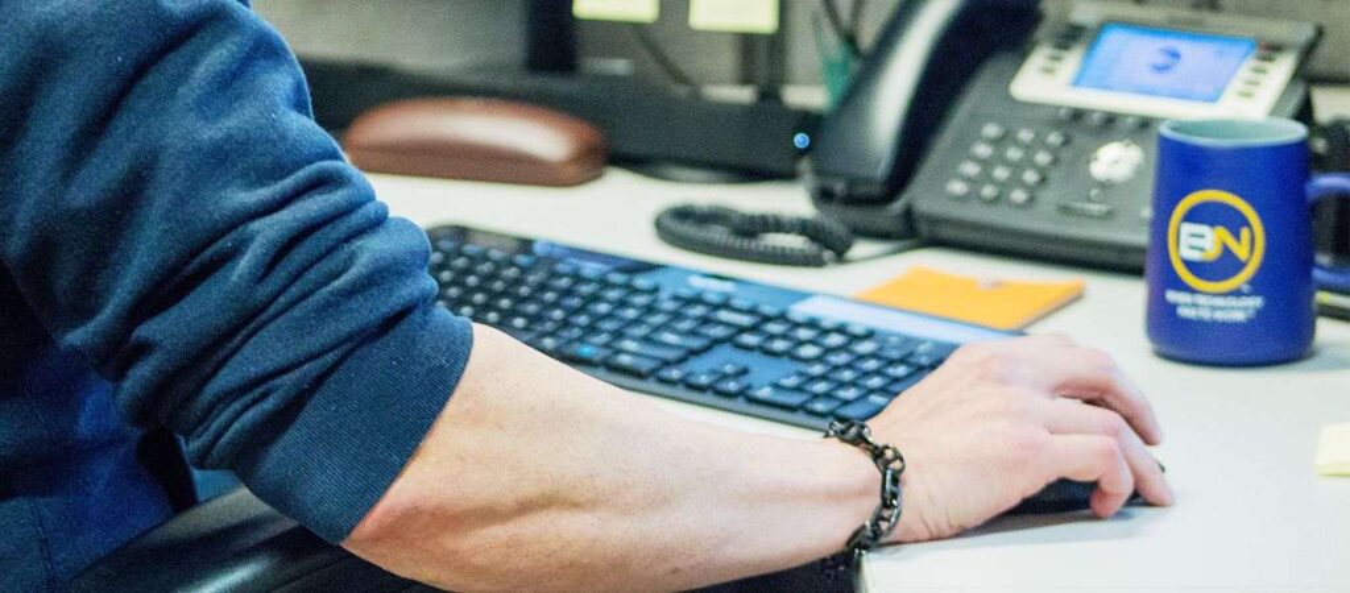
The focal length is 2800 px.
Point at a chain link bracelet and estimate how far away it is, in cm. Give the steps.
Pixel: (889, 492)
Opposite edges: (853, 568), (870, 430)
Size in the image = sqrt((870 - 853)^2 + (568 - 430)^2) = 139 px
True size: about 6.1 cm
Depth = focal length * true size / size in the image = 2800 * 6.1 / 139 = 122.9 cm
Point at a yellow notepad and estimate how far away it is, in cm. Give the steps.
Pixel: (974, 297)
Opposite edges: (861, 293), (1072, 302)
Size in the image = sqrt((1072 - 861)^2 + (302 - 293)^2) = 211 px
True size: about 11.3 cm
Depth = focal length * true size / size in the image = 2800 * 11.3 / 211 = 150.0 cm
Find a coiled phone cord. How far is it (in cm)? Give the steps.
Pixel: (753, 235)
Opposite edges: (657, 224), (852, 247)
Size in the image = sqrt((852 - 657)^2 + (247 - 224)^2) = 196 px
True size: about 11.4 cm
Depth = focal length * true size / size in the image = 2800 * 11.4 / 196 = 162.9 cm
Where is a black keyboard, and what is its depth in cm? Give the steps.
Pixel: (691, 328)
Opposite edges: (433, 272), (996, 336)
Size in the image = sqrt((996 - 433)^2 + (336 - 272)^2) = 567 px
True size: about 28.6 cm
Depth = focal length * true size / size in the image = 2800 * 28.6 / 567 = 141.2 cm
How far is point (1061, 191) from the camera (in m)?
1.577
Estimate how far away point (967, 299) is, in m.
1.504
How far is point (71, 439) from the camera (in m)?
1.235
